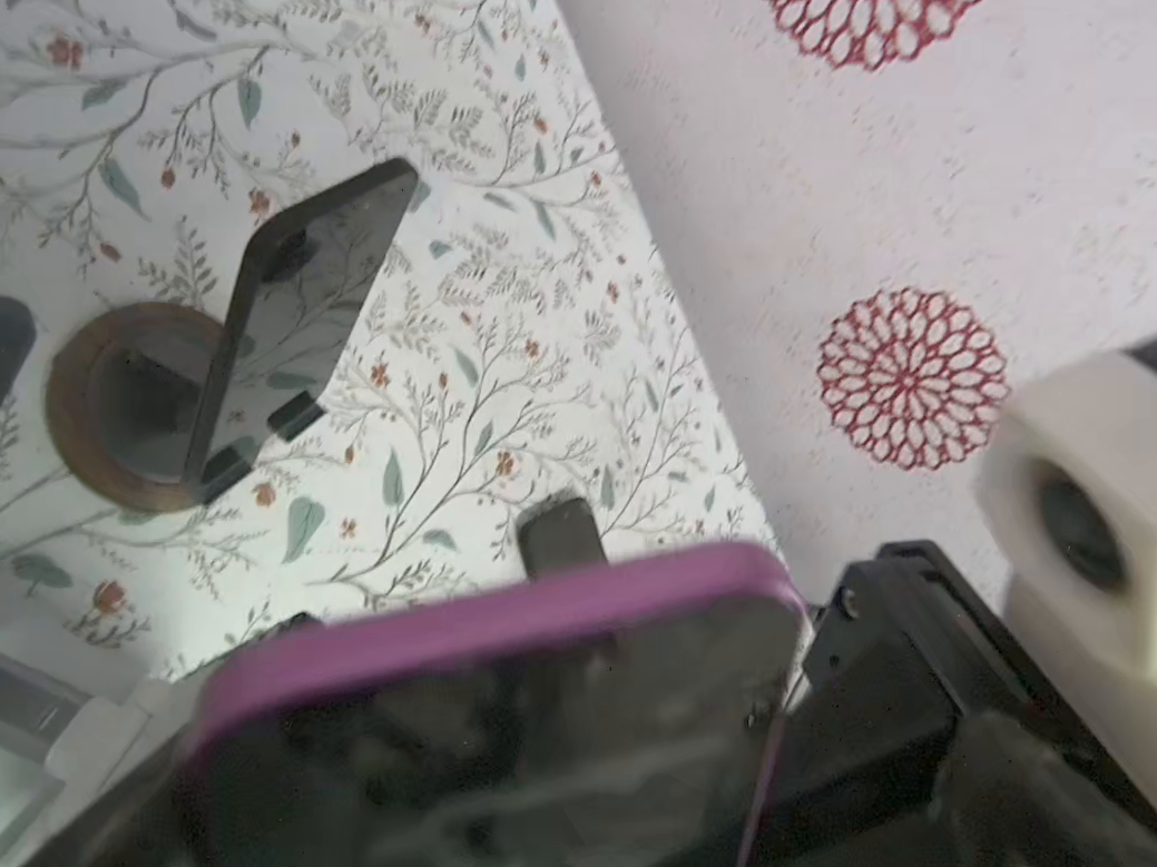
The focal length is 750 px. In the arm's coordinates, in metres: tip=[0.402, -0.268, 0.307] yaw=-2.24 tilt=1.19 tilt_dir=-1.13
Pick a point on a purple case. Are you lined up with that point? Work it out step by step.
Purple case: pixel (450, 766)
Going straight down, the gripper lands at: (600, 762)
Offset right in the picture ~ -0.018 m
Offset up in the picture ~ 0.000 m
Picture right, in the arm's axes = (cos(yaw), sin(yaw)) = (cos(-2.24), sin(-2.24)) = (-0.620, -0.784)
Picture up, in the arm's axes = (-sin(yaw), cos(yaw)) = (0.784, -0.620)
Move = offset right * picture right + offset up * picture up = -0.018 * (-0.620, -0.784) + 0.000 * (0.784, -0.620) = (0.011, 0.014) m
New position = tip + move = (0.402, -0.268) + (0.011, 0.014) = (0.413, -0.254) m
Distance to move = sqrt(0.011**2 + 0.014**2) = 0.018 m
Lined up (within 0.02 m)? 0.018 < 0.02, so yes
